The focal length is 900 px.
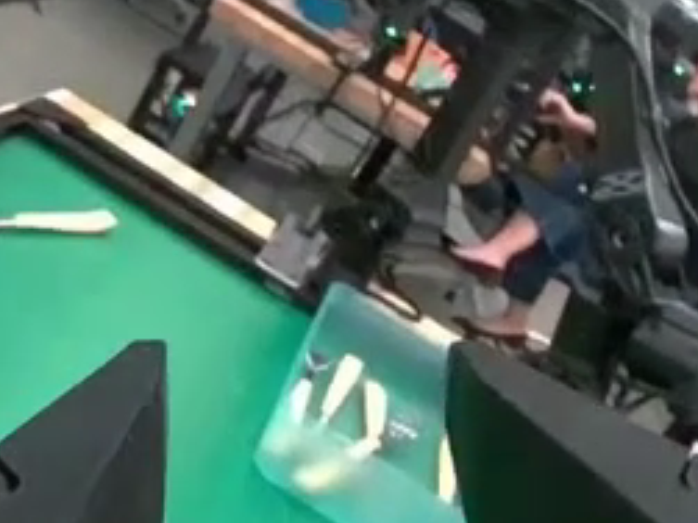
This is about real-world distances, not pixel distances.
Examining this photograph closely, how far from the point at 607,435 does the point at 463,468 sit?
23mm

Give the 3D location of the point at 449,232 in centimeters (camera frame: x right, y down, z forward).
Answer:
(9.3, -2.9, 88.2)

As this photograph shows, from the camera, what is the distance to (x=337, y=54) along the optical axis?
7.227 feet

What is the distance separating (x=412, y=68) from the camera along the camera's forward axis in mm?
2460

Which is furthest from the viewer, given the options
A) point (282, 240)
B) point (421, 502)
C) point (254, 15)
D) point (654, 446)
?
point (254, 15)

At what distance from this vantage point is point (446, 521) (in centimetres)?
62.4

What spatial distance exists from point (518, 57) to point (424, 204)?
158 mm

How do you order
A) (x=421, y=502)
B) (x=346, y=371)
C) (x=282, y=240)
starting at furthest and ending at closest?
(x=282, y=240) → (x=346, y=371) → (x=421, y=502)

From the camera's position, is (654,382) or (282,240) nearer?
(654,382)

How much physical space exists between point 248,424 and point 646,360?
0.305 metres

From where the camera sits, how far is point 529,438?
86 mm

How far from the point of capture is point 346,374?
2.740 ft

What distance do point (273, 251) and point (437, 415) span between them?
0.760 feet

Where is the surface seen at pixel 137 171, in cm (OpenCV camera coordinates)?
(-22.5, -9.6, 93.4)

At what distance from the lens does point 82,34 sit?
3.920 meters

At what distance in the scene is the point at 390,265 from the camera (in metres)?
0.922

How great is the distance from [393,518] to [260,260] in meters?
0.352

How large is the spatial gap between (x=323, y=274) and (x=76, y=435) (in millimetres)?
862

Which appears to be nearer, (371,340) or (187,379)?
(187,379)

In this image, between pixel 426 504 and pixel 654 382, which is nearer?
pixel 426 504

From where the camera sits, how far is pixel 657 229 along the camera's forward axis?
2.360ft

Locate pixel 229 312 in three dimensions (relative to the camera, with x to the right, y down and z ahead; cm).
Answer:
(-11.0, 4.6, 81.3)

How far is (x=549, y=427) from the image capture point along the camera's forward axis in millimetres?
84
